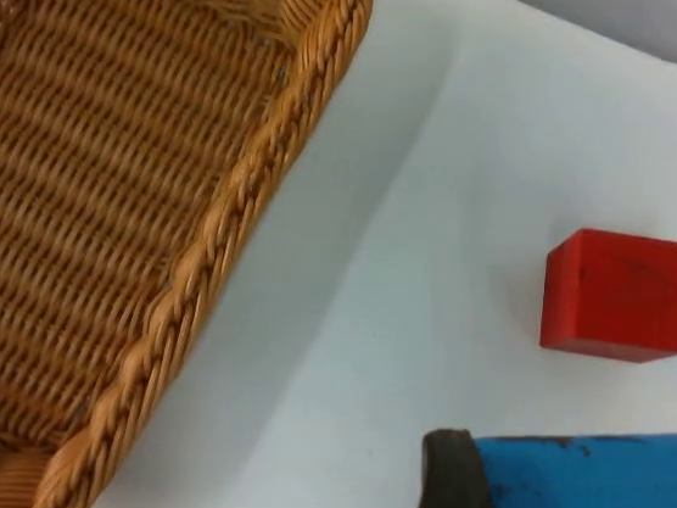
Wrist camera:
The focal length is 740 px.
Query: Need depth of pixel (501,370) from the camera.
Result: 36 cm
Query: For this image, determine the depth of pixel (452,191).
Result: 38 cm
Query: Tell me how far into the scene pixel (290,84) sits, measured from the camera.
Result: 35 cm
Query: What's the camera's distance to pixel (648,458)?
Result: 11 cm
Query: Pixel (648,458) is how far from pixel (501,370)?
Result: 24 cm
Query: Camera-to-pixel (368,160) range?
Result: 38 cm
Query: How far is pixel (484,99) located from pixel (452,191)?
Result: 5 cm
Query: So which is further, pixel (133,429) or pixel (484,99)?
Result: Pixel (484,99)
